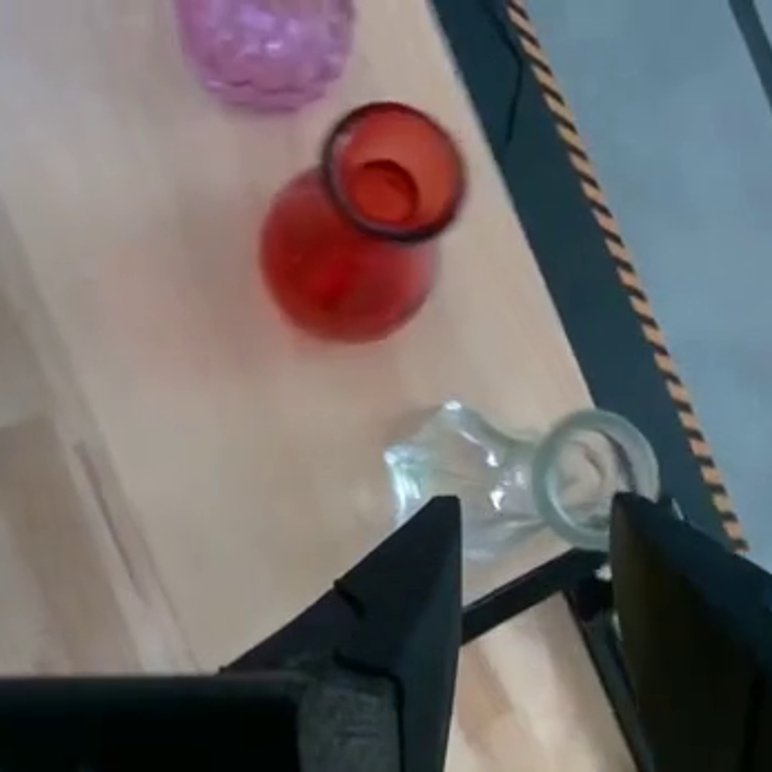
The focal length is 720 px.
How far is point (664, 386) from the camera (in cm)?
151.3
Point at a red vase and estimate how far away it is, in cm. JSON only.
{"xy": [361, 212], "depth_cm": 20.5}
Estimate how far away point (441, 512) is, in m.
0.097
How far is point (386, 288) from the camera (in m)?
0.257
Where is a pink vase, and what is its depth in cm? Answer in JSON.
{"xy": [268, 45], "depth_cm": 26.2}
